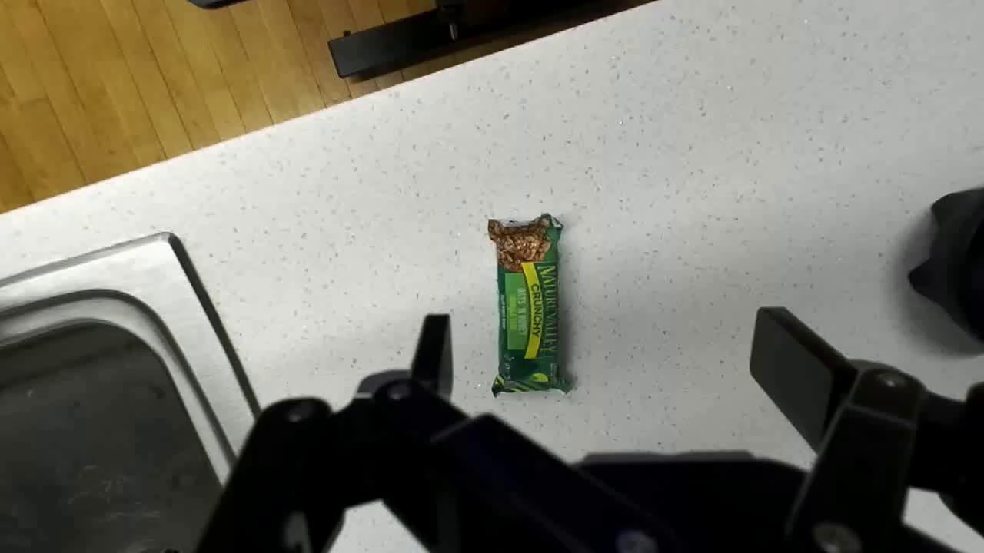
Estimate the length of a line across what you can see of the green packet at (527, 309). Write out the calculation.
Actual size ~ 11.6 cm
Edge pixels: (523, 222), (531, 390)
Size in pixels = sqrt((531 - 523)**2 + (390 - 222)**2) = 168 px
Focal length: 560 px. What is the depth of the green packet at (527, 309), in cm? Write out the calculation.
Depth = focal length * actual size / size in pixels = 560 * 11.6 / 168 = 38.7 cm
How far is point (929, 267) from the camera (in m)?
0.388
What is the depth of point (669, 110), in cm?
37.6
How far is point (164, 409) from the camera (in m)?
0.519
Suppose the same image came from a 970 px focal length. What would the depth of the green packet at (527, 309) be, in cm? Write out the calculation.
Depth = focal length * actual size / size in pixels = 970 * 11.6 / 168 = 67.0 cm
